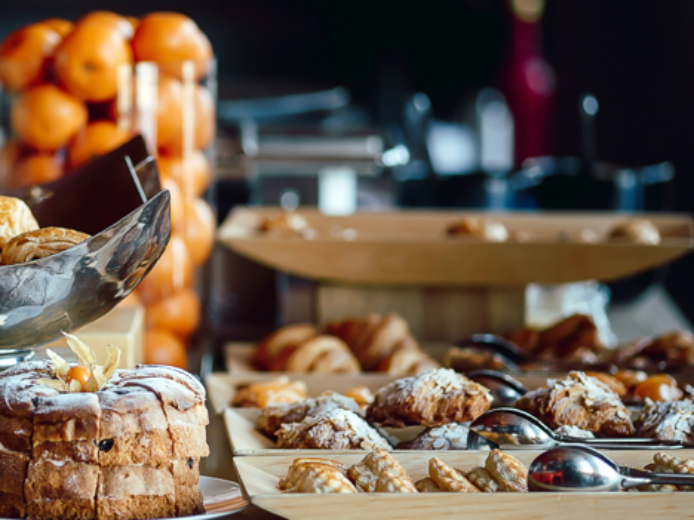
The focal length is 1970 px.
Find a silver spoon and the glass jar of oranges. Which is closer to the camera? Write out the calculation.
Silver spoon: at (540, 433), depth: about 164.5 cm
Glass jar of oranges: at (107, 110), depth: about 217.4 cm
Comparison: 164.5 < 217.4
Closer: silver spoon
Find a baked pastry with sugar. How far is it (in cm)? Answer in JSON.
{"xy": [91, 445], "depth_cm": 151.1}
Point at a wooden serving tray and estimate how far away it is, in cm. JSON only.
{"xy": [454, 255], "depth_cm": 233.3}
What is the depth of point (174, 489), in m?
1.55
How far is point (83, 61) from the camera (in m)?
2.13
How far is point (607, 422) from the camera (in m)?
1.71
